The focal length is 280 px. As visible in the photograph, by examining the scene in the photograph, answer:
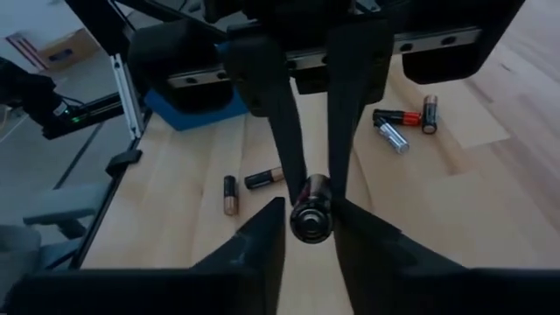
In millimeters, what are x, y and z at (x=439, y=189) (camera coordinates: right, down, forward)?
(136, 26, 244)

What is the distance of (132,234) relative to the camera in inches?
13.12

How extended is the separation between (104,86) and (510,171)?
12.971 ft

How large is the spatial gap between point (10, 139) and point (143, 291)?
416.3 centimetres

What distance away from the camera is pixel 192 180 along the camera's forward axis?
0.362 metres

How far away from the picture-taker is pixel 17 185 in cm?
224.9

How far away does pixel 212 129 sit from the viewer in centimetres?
42.7

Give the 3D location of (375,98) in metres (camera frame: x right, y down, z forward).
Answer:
(0.053, -0.035, 0.160)

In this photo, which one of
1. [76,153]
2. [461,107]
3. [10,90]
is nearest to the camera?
[461,107]

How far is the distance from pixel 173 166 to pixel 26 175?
2.736 metres

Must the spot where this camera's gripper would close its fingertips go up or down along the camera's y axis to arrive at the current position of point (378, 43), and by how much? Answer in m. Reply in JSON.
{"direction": "up", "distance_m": 0.071}

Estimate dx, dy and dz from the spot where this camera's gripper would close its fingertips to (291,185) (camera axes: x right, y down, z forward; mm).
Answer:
(-6, -7, 18)

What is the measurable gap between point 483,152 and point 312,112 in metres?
0.195

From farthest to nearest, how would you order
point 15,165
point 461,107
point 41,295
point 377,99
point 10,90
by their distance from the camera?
1. point 15,165
2. point 10,90
3. point 461,107
4. point 377,99
5. point 41,295

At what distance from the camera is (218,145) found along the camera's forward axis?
1.294 ft

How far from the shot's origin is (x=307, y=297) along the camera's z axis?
8.68 inches

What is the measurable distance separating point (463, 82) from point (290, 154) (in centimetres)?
29.0

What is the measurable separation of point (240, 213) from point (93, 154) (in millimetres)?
2412

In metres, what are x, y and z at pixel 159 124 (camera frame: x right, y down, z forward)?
(-0.215, -0.061, 0.495)

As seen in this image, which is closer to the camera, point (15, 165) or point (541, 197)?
point (541, 197)

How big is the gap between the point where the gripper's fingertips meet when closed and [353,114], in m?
0.052

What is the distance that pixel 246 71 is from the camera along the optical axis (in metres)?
0.138

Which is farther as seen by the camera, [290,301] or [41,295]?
[290,301]

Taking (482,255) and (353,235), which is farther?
(482,255)

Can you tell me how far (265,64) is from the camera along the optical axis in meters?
0.135

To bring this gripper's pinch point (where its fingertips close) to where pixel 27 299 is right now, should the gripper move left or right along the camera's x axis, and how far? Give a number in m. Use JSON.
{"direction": "left", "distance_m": 0.042}

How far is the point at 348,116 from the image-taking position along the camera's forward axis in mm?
131
